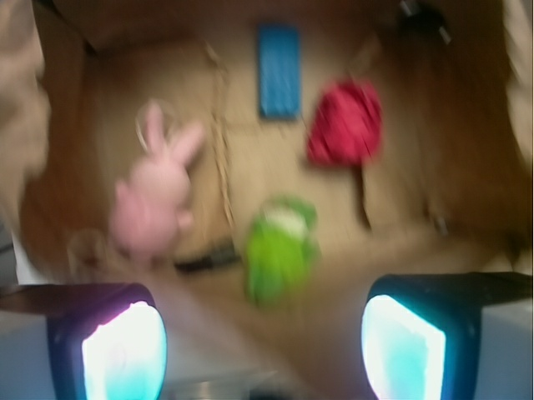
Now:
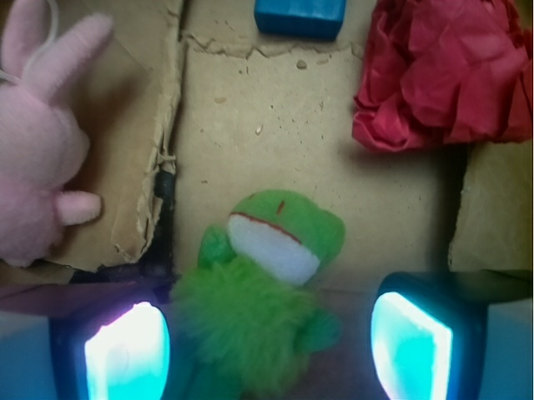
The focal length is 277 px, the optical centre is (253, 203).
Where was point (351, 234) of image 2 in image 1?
[318, 207]
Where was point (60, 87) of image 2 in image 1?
[186, 158]
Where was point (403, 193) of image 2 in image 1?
[337, 184]
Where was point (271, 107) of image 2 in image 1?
[270, 153]
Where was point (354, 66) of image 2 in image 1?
[305, 129]
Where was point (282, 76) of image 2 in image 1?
[273, 138]
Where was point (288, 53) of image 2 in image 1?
[274, 127]
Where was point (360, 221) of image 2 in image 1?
[321, 200]
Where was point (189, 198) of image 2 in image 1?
[237, 204]
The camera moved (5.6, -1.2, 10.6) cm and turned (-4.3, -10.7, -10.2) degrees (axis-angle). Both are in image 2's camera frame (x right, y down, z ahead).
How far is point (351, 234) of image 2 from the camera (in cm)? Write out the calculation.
Match in image 1: (318, 207)
Lens distortion: small
Without the rotation = (318, 207) rotated by (4.3, 10.7, 10.2) degrees = (376, 203)
Parallax in y = 203 - 234 = -31 px
Pixels from centre = 203 - 203 = 0 px
Depth = (focal length × move down - pixels from centre × move ahead) / parallax = (277 × (-1.2) - 0 × 10.6) / (-31) = (-332.4 - 0) / (-31) = -332.4 / (-31) = 10.7 cm
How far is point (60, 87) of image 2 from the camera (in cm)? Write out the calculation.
Match in image 1: (186, 158)
Lens distortion: too large to triangulate
Depth ≈ 8.0 cm
